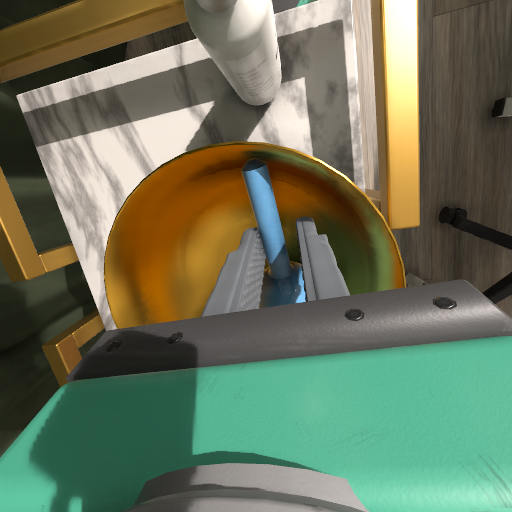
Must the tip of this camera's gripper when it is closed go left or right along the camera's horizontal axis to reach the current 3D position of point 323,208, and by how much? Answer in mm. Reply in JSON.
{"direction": "right", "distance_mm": 32}

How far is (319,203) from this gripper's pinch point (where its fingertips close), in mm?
39

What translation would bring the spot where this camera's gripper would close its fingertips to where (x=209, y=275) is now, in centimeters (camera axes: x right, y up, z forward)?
(-6.1, -3.1, 5.5)

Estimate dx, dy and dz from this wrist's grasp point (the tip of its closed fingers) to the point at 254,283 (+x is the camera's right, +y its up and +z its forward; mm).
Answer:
(-18, -28, -48)

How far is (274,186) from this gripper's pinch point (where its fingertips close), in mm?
41

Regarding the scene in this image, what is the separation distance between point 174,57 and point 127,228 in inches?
5.48

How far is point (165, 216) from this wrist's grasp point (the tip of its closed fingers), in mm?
88

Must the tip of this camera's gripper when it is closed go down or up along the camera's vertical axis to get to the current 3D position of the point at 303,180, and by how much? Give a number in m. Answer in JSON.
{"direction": "up", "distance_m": 0.038}

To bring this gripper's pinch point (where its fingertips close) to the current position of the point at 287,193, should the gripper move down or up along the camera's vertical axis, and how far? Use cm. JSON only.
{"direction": "up", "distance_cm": 3.5}

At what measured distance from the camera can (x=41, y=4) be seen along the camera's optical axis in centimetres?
53.2

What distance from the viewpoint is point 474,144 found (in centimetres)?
74.3

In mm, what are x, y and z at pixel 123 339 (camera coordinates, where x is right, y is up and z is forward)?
(-42, -26, 81)

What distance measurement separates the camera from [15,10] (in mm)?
495

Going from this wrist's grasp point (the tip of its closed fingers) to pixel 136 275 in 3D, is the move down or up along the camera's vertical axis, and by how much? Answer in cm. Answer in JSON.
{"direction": "down", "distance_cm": 2.8}

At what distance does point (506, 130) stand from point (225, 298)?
101.3 centimetres

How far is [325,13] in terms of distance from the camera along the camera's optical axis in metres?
0.176

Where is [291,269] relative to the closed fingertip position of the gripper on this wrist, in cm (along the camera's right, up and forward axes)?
(0.9, -2.3, 0.5)

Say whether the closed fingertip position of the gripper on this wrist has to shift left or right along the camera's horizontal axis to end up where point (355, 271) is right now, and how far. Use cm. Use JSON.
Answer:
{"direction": "right", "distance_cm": 5.7}

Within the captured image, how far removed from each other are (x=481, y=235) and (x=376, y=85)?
0.798m

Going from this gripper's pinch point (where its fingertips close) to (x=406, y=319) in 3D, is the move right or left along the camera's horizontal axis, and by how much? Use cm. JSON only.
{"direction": "right", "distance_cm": 1.8}
